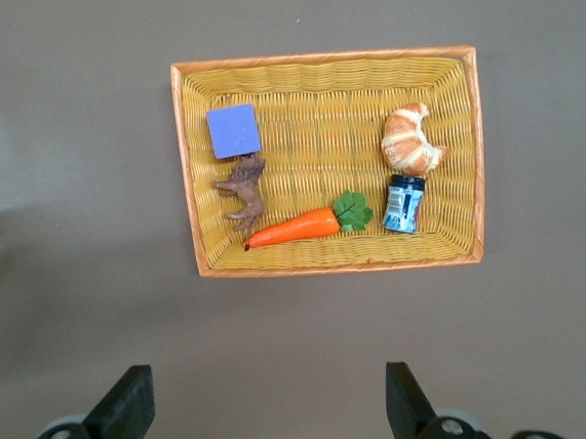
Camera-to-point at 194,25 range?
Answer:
Around 55.7 cm.
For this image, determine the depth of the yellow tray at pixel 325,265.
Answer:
Around 53.6 cm.
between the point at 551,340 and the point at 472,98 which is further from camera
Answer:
The point at 551,340.
